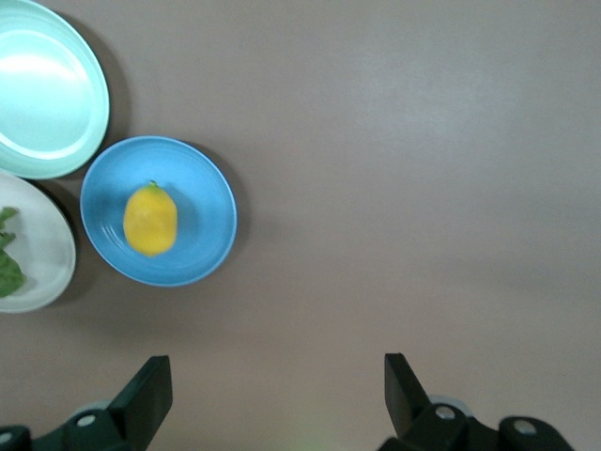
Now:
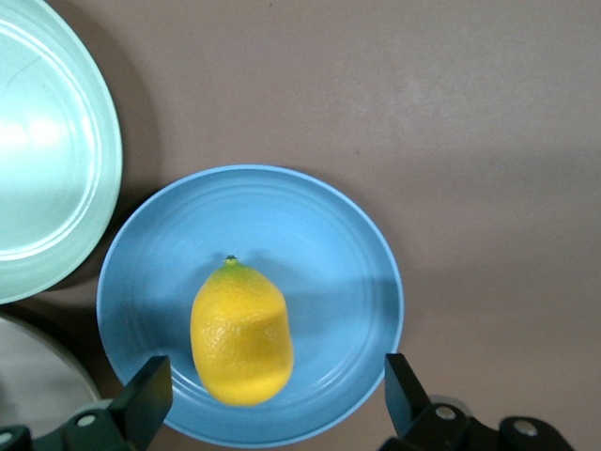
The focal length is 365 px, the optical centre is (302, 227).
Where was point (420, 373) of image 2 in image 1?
[248, 271]
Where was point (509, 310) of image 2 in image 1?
[302, 248]
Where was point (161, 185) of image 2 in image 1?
[126, 137]
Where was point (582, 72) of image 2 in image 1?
[356, 132]
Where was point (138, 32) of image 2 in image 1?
[129, 57]
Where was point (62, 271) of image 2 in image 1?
[67, 168]
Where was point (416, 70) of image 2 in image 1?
[269, 110]
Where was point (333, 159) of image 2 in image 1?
[219, 145]
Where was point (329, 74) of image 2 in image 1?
[224, 101]
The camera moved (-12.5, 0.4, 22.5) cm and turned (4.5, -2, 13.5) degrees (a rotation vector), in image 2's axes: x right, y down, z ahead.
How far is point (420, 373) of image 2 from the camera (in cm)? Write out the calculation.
In image 1: (248, 271)
Lens distortion: small
Without the rotation = (248, 271) rotated by (-4.5, 2, -13.5) degrees = (275, 310)
Disparity in x = 275 - 420 = -145 px
Pixels from centre = 275 - 302 = -27 px
Depth = (focal length · move right - pixels from centre · move ahead) / disparity = (365 · (-12.5) - (-27) · 22.5) / (-145) = (-4562.5 - (-607.5)) / (-145) = -3955 / (-145) = 27.3 cm
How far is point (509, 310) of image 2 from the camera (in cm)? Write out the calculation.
In image 1: (302, 248)
Lens distortion: small
Without the rotation = (302, 248) rotated by (-4.5, 2, -13.5) degrees = (323, 275)
Disparity in x = 323 - 509 = -186 px
Pixels from centre = 323 - 302 = 21 px
Depth = (focal length · move right - pixels from centre · move ahead) / disparity = (365 · (-12.5) - 21 · 22.5) / (-186) = (-4562.5 - 472.5) / (-186) = -5035 / (-186) = 27.1 cm
